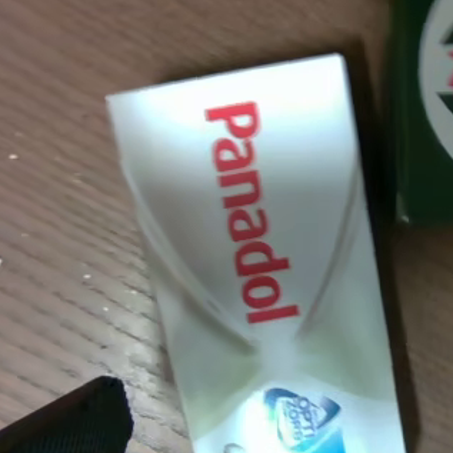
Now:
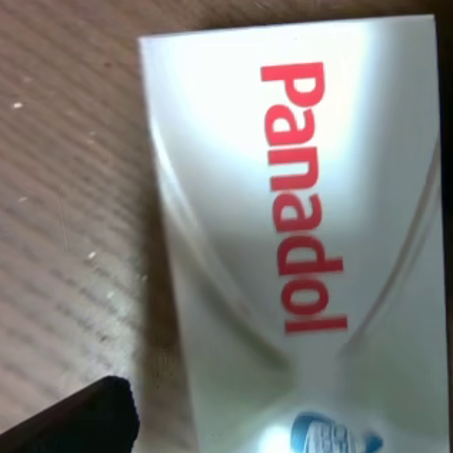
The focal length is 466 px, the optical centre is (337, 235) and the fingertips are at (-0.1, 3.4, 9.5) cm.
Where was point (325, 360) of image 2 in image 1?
[284, 343]
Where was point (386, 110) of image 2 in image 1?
[311, 134]
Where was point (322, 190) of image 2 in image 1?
[265, 204]
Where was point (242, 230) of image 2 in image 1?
[204, 243]
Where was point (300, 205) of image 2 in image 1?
[249, 217]
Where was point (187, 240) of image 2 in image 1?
[160, 255]
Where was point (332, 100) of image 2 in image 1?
[265, 131]
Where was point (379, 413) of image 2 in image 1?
[334, 384]
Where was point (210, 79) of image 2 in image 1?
[166, 123]
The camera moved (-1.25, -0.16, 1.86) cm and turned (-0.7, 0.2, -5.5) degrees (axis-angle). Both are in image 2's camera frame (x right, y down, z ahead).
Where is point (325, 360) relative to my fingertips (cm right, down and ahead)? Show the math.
In image 1: (284, 343)
Lens distortion: small
Without the rotation = (284, 343) rotated by (0.7, -0.2, 5.5) degrees = (273, 331)
Disparity in x = 273 - 325 = -52 px
Pixels from centre = 273 - 337 = -64 px
Depth = (focal length · move right - pixels from centre · move ahead) / disparity = (466 · (-1.25) - (-64) · 1.86) / (-52) = (-582.5 - (-119.04)) / (-52) = -463.46 / (-52) = 8.9 cm
Right of the camera = (x - centre x) · depth / focal length = (325 - 337) · 8.9 / 466 = -0.2 cm
Down from the camera = (y - centre y) · depth / focal length = (360 - 235) · 8.9 / 466 = 2.4 cm
From the fingertips = (right, down, depth) - fingertips = (-0.2, 2.4, 8.9) - (-0.1, 3.4, 9.5) = (-0.1, -1.0, -0.6) cm
Between the fingers? maybe
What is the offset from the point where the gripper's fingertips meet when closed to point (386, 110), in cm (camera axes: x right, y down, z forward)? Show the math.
In image 1: (311, 134)
Lens distortion: small
Without the rotation = (311, 134) rotated by (0.7, -0.2, 5.5) degrees = (319, 126)
Disparity in x = 319 - 386 = -67 px
Pixels from centre = 319 - 337 = -18 px
Depth = (focal length · move right - pixels from centre · move ahead) / disparity = (466 · (-1.25) - (-18) · 1.86) / (-67) = (-582.5 - (-33.48)) / (-67) = -549.02 / (-67) = 8.2 cm
Right of the camera = (x - centre x) · depth / focal length = (386 - 337) · 8.2 / 466 = 0.9 cm
Down from the camera = (y - centre y) · depth / focal length = (110 - 235) · 8.2 / 466 = -2.2 cm
From the fingertips = (right, down, depth) - fingertips = (0.9, -2.2, 8.2) - (-0.1, 3.4, 9.5) = (1.0, -5.6, -1.3) cm
Between the fingers? no
